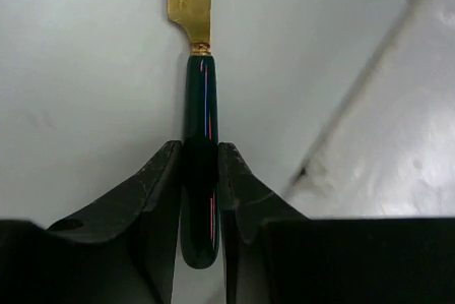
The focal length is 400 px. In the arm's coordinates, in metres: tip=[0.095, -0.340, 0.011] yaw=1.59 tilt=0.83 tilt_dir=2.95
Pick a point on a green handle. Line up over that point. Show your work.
Green handle: at (200, 215)
Spot straight below the gripper: (206, 149)
Gap right in the picture ≈ -0.002 m
Gap up in the picture ≈ -0.024 m
Picture right, in the arm's axes = (cos(yaw), sin(yaw)) = (cos(1.59), sin(1.59)) = (-0.019, 1.000)
Picture up, in the arm's axes = (-sin(yaw), cos(yaw)) = (-1.000, -0.019)
Move = gap right * picture right + gap up * picture up = -0.002 * (-0.019, 1.000) + (-0.024) * (-1.000, -0.019) = (0.024, -0.002) m
Target = tip + move = (0.095, -0.340) + (0.024, -0.002) = (0.119, -0.342) m
Length of the move = sqrt(0.024^2 + (-0.002)^2) = 0.024 m
Lined up to begin with (within 0.02 m)? 0.024 >= 0.02, so no
